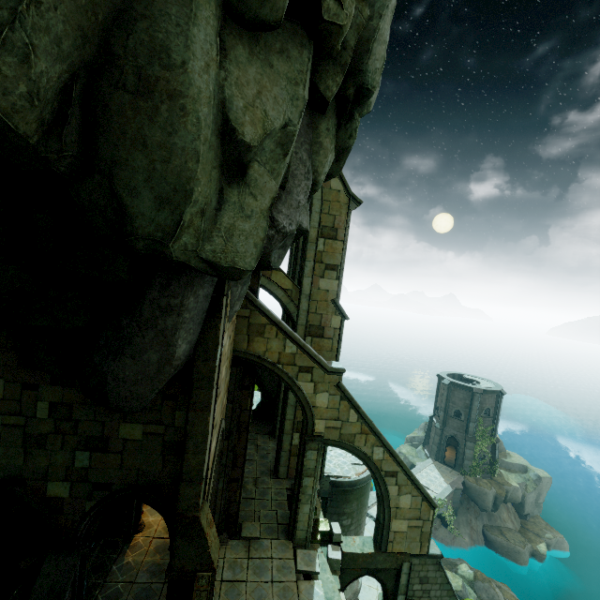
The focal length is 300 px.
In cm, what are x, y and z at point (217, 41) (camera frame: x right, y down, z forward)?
(-139, -439, 509)

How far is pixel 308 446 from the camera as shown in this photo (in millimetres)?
12203

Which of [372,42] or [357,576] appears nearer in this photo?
[372,42]

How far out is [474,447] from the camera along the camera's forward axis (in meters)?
33.7

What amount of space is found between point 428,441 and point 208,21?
45.2 meters

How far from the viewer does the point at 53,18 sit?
359 cm

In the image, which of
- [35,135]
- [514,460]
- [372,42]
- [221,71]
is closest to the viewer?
[35,135]

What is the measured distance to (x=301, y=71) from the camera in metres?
6.54

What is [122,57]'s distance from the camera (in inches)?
175

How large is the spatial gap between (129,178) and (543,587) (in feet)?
155

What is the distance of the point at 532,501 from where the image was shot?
34281 millimetres

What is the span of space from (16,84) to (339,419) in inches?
496

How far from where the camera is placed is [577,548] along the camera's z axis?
43.0m

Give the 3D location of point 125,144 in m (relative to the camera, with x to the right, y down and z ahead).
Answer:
(-2.87, -2.55, 4.93)

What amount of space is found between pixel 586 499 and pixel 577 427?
105 feet

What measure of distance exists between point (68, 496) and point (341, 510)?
14836 millimetres

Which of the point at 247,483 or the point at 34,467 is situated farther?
the point at 247,483

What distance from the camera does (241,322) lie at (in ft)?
38.2

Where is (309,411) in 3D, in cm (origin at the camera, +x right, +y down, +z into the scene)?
(40, 451, 1219)

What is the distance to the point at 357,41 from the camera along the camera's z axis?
8.45 meters

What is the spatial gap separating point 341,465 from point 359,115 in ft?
61.0

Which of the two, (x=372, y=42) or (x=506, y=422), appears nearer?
(x=372, y=42)

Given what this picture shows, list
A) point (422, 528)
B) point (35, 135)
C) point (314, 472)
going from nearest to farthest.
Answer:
point (35, 135) → point (314, 472) → point (422, 528)
